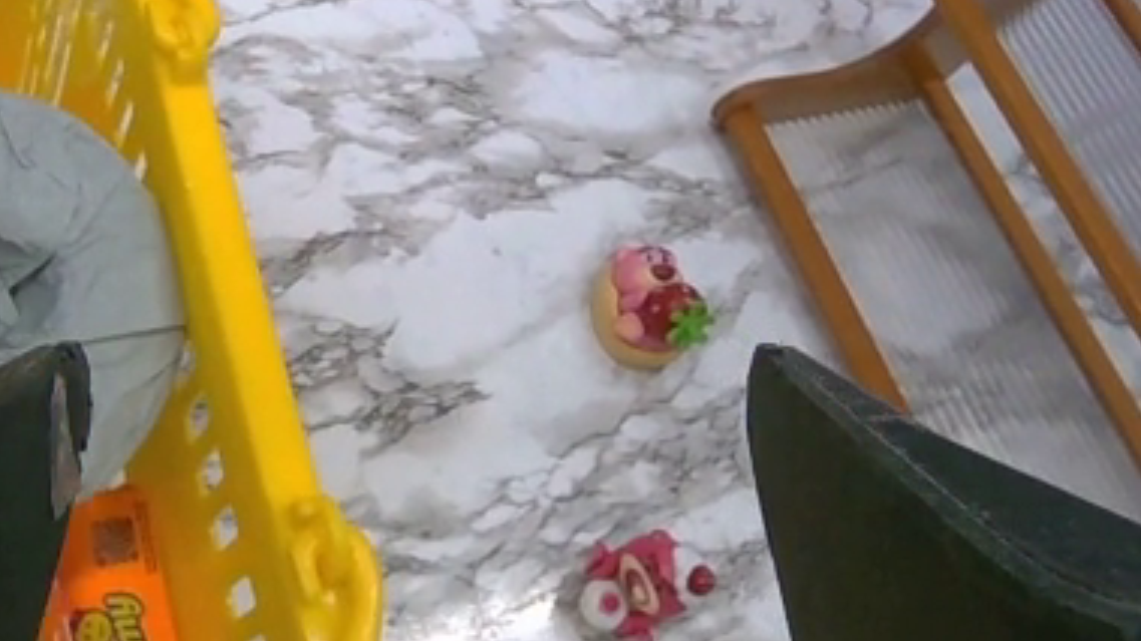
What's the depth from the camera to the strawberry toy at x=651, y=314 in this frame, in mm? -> In this image, the depth of the strawberry toy at x=651, y=314 is roughly 592 millimeters.
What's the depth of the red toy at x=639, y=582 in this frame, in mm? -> In this image, the depth of the red toy at x=639, y=582 is roughly 515 millimeters.
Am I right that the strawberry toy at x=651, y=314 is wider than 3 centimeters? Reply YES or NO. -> YES
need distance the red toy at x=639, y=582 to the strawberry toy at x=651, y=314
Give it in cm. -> The real-world distance between the red toy at x=639, y=582 and the strawberry toy at x=651, y=314 is approximately 13.6 centimeters.
